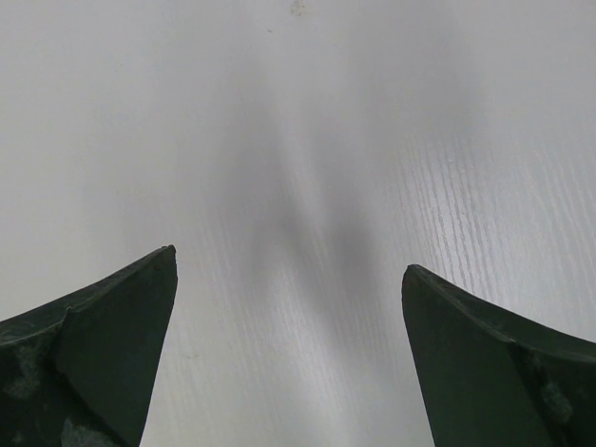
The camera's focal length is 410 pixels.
Under 20 in from the camera, the point at (303, 421)?
Yes

How long would a straight line from the point at (413, 59) to the point at (303, 421) be (inches)? Number only.
8.7

What distance separates the point at (565, 277) from the camera (inches)? Number only.
8.9

Need depth of the point at (249, 429) from the camera. I need it in inches. Number only.
9.9

Camera distance of the point at (413, 59) (inches)? Number only.
9.2

Where along the depth axis is the point at (117, 71), counting from the camera (inches)? Number only.
10.1

Depth to the point at (243, 94), please. I need it in inches. Number only.
9.7

Depth to the point at (520, 127), please. I need it in inches. Number only.
8.9

